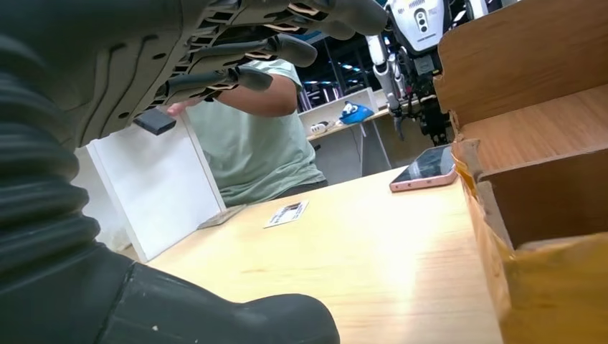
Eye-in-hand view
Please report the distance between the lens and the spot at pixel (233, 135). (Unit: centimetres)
91.9 cm
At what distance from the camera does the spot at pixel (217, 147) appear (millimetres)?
936 mm
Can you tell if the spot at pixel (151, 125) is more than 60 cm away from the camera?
Nope
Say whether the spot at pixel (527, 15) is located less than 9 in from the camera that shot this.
Yep
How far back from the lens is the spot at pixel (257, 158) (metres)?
0.920 m
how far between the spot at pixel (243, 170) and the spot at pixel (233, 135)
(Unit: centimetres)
11.0 cm
